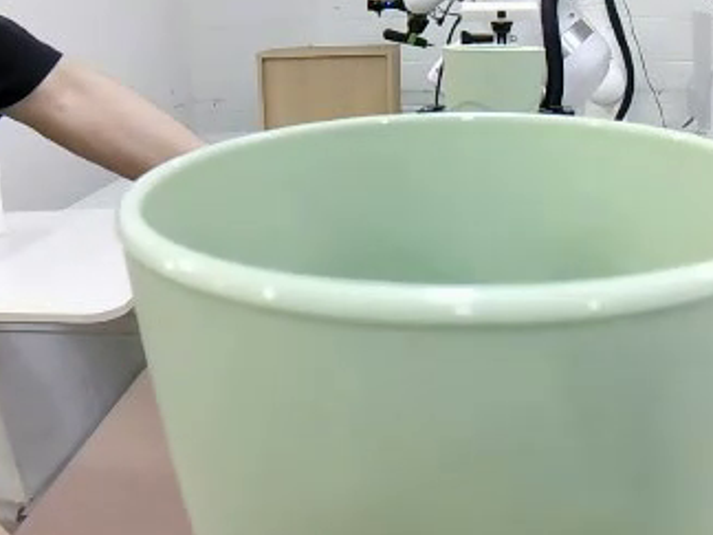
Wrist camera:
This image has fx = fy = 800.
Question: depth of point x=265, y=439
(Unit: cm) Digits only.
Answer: 6.7

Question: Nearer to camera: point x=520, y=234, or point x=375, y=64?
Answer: point x=520, y=234

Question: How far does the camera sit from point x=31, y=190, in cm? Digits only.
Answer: 217.3

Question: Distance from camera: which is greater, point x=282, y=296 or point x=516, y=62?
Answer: point x=516, y=62

